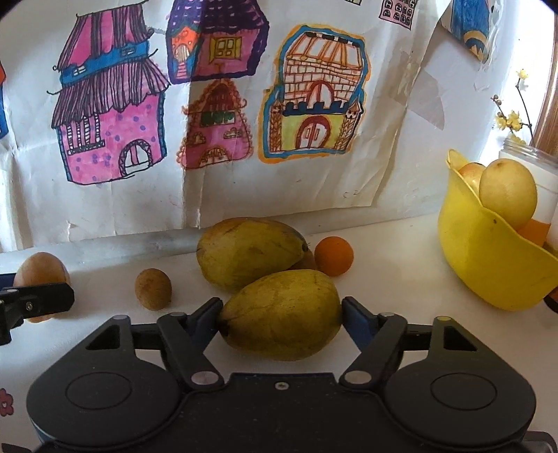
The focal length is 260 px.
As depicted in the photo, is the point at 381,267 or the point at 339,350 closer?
the point at 339,350

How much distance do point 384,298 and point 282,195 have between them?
11.9cm

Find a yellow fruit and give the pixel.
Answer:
[507,192]

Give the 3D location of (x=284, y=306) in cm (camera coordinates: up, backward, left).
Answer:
(-2.9, -11.4, -0.2)

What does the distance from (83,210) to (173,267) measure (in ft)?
0.275

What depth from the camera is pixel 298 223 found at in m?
0.235

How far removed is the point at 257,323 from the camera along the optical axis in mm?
113

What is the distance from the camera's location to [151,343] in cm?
7.9

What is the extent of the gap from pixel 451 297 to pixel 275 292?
19.3 centimetres

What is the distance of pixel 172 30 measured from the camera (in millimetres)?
98

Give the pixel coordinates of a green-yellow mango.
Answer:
[281,315]

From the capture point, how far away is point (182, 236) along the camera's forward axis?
0.191 meters

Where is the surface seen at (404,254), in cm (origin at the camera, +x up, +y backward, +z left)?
(-1.4, -24.9, -12.6)

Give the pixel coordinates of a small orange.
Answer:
(334,256)

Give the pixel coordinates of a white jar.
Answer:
[534, 164]

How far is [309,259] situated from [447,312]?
0.140 m

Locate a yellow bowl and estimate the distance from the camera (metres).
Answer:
[488, 258], 0.176 metres

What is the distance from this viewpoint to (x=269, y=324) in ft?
0.367

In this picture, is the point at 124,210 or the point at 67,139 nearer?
the point at 67,139

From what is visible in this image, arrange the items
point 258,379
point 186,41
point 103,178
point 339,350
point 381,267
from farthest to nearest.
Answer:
1. point 381,267
2. point 339,350
3. point 103,178
4. point 186,41
5. point 258,379

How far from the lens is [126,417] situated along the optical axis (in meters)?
0.038

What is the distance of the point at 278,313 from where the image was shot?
11.3cm

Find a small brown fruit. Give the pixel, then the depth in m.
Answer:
(153, 289), 0.155 m
